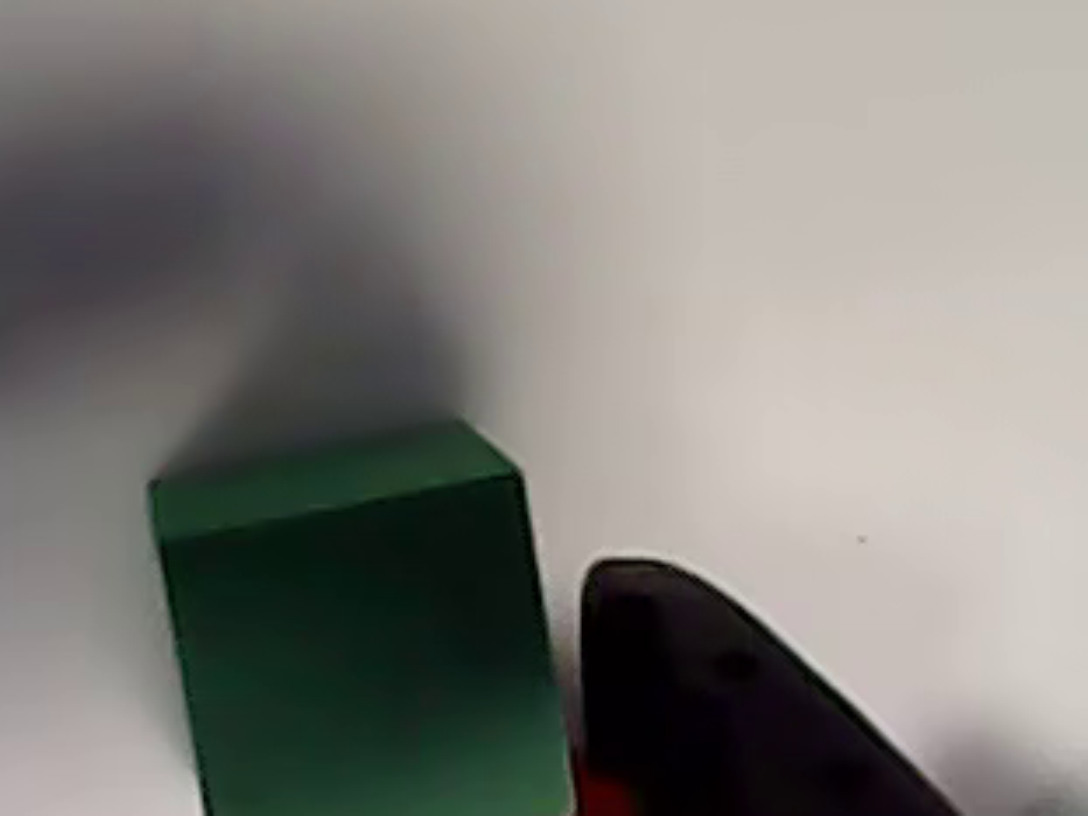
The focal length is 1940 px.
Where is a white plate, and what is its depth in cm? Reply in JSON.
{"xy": [774, 106], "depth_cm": 12.1}
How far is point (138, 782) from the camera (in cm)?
11.5
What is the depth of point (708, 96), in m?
0.12
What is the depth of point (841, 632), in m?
0.12
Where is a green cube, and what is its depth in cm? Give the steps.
Position in the image: (372, 691)
Edges: (185, 683), (543, 618)
Size in pixels = √((543 − 185)² + (683 − 618)²) = 364 px
Real size ≈ 2.0 cm
Distance from the camera = focal length × real size ÷ size in pixels = 1940 × 2.0 ÷ 364 = 10.7 cm
